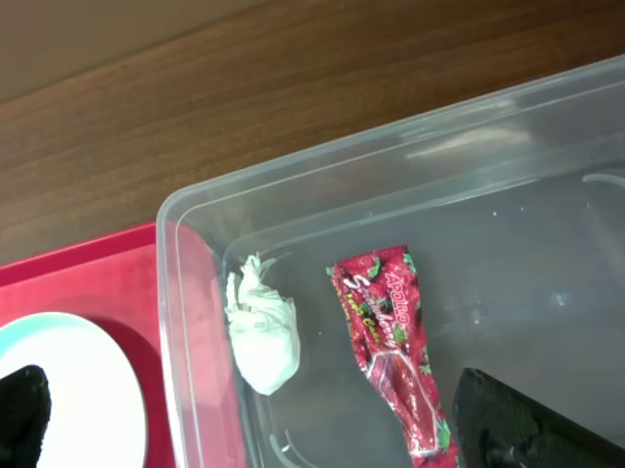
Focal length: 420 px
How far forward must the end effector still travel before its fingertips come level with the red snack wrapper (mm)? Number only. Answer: 173
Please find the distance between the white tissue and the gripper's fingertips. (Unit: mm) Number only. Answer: 180
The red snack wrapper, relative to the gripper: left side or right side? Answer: right
